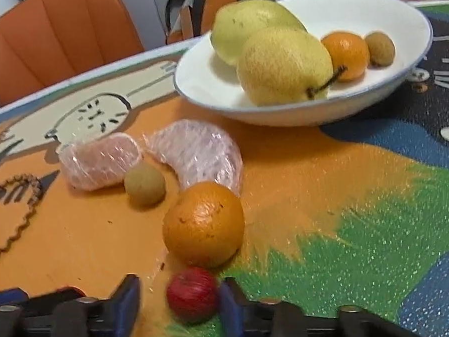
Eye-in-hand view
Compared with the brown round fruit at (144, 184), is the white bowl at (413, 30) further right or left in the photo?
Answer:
right
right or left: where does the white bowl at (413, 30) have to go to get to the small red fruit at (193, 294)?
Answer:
left
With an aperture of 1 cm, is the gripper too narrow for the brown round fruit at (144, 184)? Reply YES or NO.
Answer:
YES
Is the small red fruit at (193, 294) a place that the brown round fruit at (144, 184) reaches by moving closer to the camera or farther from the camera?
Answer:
closer
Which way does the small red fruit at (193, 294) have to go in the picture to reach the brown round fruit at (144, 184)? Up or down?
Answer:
up
